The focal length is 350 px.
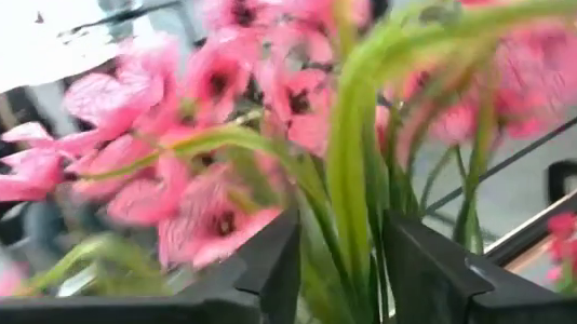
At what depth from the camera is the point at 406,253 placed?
8.2 cm

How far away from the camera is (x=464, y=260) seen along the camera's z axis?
68 mm

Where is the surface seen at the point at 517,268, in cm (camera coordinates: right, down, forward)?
(31.2, 14.5, 45.4)

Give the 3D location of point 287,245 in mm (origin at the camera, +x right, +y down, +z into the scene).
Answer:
(0, 19, 80)

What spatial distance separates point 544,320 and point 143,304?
1.81 inches

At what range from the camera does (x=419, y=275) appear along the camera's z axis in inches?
2.98

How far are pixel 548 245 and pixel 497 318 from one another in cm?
55.0

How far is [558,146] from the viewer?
8.080 ft

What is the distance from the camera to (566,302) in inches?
1.44

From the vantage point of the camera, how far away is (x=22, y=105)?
92.81 inches

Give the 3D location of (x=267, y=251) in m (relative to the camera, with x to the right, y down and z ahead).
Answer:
(-0.004, 0.019, 0.076)

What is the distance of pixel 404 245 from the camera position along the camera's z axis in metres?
0.08

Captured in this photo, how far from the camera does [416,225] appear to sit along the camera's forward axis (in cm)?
8.9

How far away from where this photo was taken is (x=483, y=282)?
5.9 centimetres
